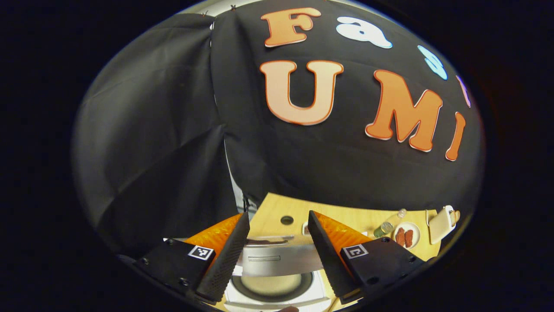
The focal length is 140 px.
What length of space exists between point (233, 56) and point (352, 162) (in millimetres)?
831

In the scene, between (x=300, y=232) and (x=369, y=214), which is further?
(x=369, y=214)

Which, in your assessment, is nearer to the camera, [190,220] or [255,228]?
[255,228]

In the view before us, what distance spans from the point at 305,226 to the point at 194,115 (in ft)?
2.522

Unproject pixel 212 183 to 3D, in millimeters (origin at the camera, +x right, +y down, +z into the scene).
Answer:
(-412, 186, 806)

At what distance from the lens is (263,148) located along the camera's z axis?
2.453 ft

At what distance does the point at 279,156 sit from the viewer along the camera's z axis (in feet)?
2.244

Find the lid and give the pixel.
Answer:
[277, 257]

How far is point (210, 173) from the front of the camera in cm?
77.8

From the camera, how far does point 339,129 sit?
18.96 inches

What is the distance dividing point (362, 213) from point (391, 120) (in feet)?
1.643

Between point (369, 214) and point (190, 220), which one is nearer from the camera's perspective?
point (369, 214)

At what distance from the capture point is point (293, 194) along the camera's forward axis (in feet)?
2.447

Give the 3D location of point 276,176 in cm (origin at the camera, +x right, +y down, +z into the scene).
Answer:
(0.1, 11.8, 76.2)

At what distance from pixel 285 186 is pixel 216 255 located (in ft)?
2.299

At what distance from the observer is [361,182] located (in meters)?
0.516

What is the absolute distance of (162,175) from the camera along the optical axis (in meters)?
0.437

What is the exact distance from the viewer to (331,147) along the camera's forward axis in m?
0.522
